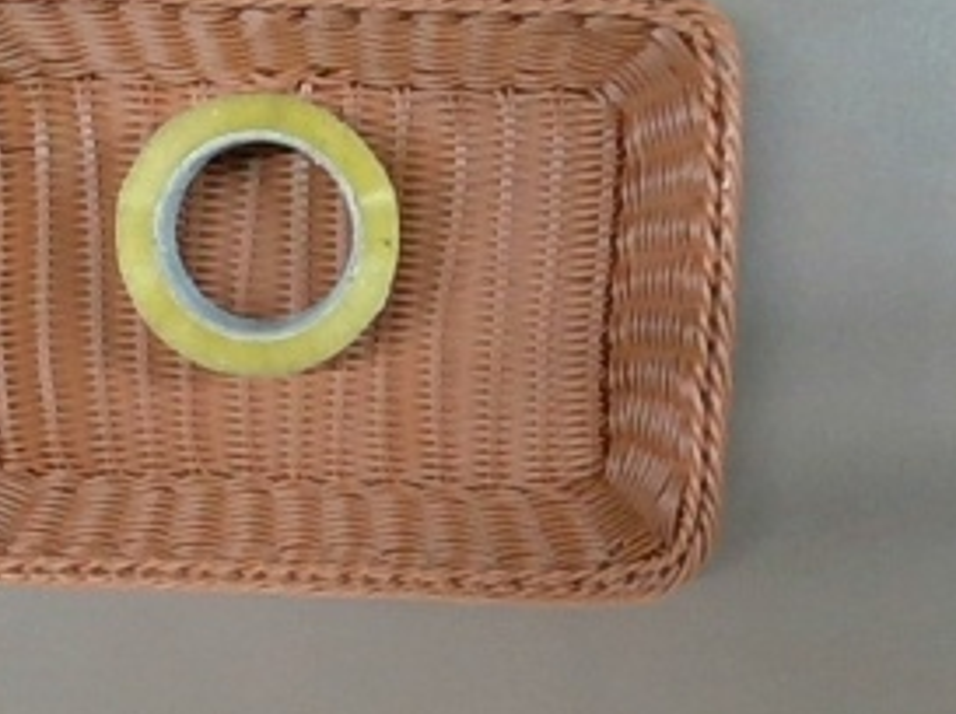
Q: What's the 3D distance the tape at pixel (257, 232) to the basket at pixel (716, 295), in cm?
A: ~19.4cm
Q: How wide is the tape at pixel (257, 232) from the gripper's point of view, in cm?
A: Maybe 11.1cm.
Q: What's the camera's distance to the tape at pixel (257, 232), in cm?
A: Around 58.6cm.
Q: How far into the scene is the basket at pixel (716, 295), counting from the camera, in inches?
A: Estimated at 21.0in.
